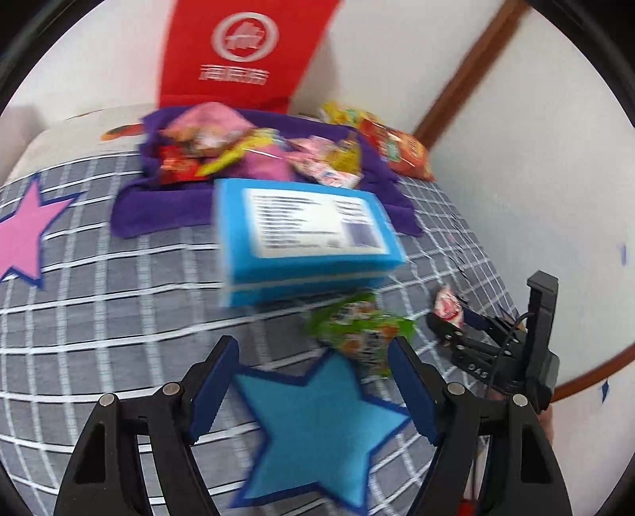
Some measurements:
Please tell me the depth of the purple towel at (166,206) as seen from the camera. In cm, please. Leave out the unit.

17.6

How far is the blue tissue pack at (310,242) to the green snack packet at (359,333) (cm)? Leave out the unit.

7.5

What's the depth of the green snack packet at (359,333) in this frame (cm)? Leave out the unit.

17.3

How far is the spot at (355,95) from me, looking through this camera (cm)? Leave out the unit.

46.4

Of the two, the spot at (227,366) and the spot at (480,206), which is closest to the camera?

spot at (227,366)

